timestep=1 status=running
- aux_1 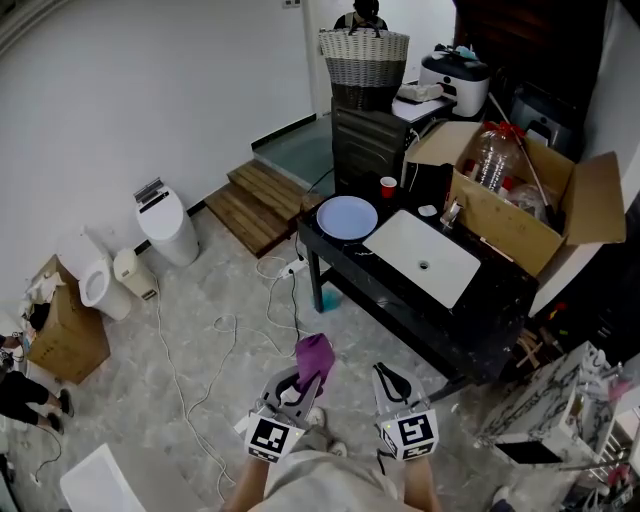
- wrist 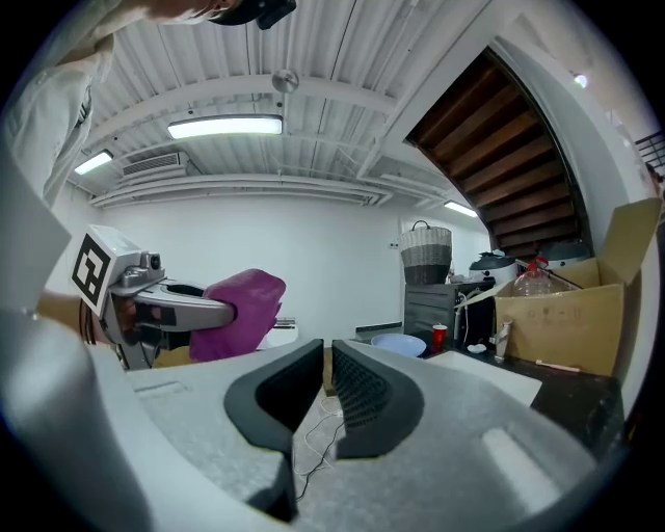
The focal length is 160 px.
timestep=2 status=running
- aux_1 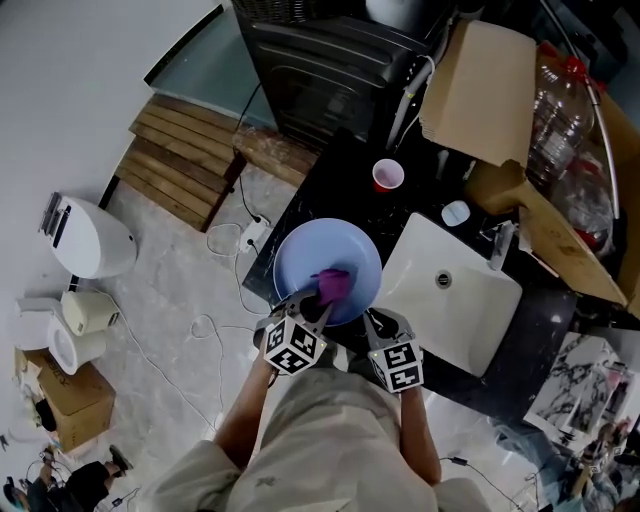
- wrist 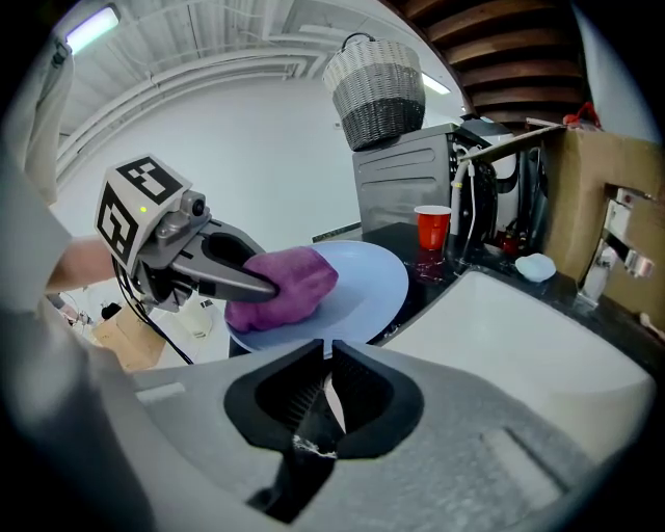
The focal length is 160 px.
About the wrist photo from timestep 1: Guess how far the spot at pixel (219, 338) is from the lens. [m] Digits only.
0.13
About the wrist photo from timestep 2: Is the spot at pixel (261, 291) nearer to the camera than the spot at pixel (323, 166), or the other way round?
spot at pixel (261, 291)
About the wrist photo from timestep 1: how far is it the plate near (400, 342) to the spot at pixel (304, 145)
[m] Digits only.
2.35
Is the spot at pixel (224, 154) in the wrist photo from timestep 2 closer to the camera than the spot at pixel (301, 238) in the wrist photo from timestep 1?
Yes
